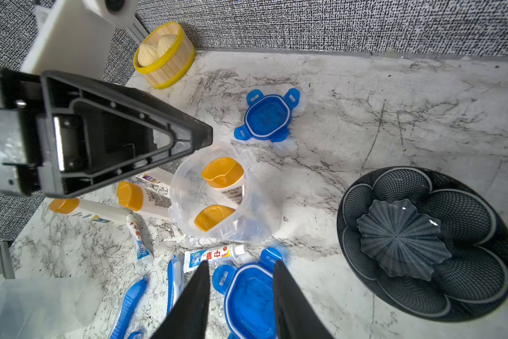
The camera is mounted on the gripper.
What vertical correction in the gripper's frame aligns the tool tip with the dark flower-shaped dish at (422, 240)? Down by 2.3 in
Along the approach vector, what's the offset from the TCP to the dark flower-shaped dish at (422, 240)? 3.0 in
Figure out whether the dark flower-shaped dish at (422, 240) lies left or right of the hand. Right
